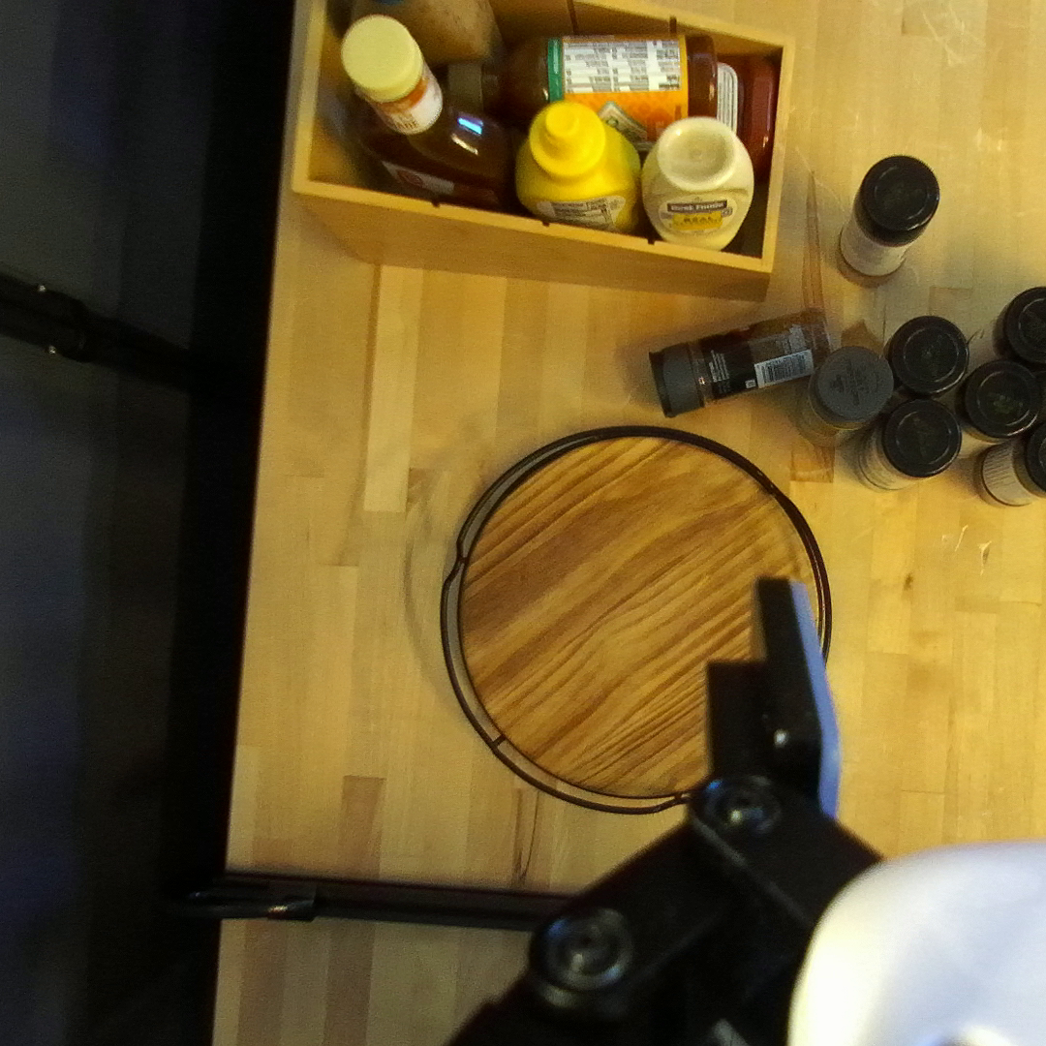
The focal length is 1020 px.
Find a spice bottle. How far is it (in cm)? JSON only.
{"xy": [723, 364], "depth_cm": 63.3}
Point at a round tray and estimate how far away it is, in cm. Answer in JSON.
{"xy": [621, 538], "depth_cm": 64.8}
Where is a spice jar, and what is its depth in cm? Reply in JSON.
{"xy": [1040, 466], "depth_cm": 56.4}
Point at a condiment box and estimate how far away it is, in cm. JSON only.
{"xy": [401, 230], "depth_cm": 60.4}
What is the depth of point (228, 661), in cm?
90.7
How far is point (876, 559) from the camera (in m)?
0.669
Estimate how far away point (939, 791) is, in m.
0.663
